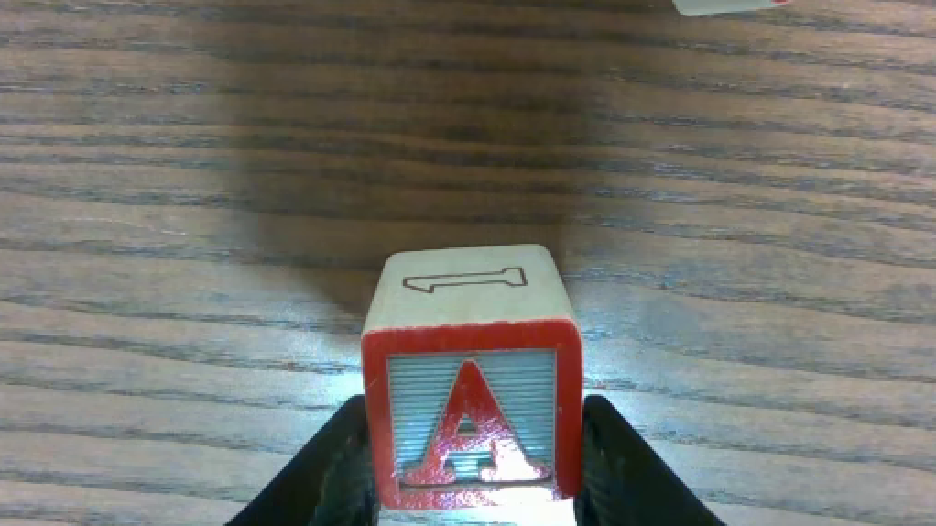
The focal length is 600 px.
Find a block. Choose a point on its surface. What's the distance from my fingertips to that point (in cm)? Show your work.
Where the fingertips would meet: pixel (462, 431), depth ≈ 9.5 cm
Block: pixel (469, 336), depth ≈ 8.0 cm
Ahead = object depth - fingertip depth = 8.0 - 9.5 = -1.5 cm
Right of the fingertips ≈ 0.1 cm
Down from the fingertips ≈ -1.8 cm
Straight-line distance = sqrt(ahead^2 + right^2 + down^2) = sqrt((-1.5)^2 + 0.1^2 + (-1.8)^2) = 2.3 cm
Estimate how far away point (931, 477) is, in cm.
12.3
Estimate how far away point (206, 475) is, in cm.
12.1
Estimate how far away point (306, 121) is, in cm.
10.1
